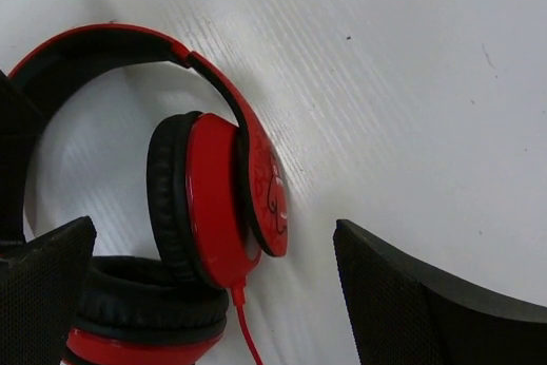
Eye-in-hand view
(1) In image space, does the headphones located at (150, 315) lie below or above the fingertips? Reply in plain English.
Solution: The headphones located at (150, 315) appears below the fingertips in the image.
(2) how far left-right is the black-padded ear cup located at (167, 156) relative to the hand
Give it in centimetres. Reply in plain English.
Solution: Just about 2.0 centimetres to the left.
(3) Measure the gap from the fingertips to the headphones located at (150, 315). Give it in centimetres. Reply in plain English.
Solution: Looks like 5.2 centimetres.
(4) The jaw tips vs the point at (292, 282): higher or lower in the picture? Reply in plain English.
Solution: In the picture, the jaw tips appear higher than the point at (292, 282).
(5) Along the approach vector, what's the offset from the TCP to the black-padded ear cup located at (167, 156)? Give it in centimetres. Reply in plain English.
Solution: 3.7 centimetres.
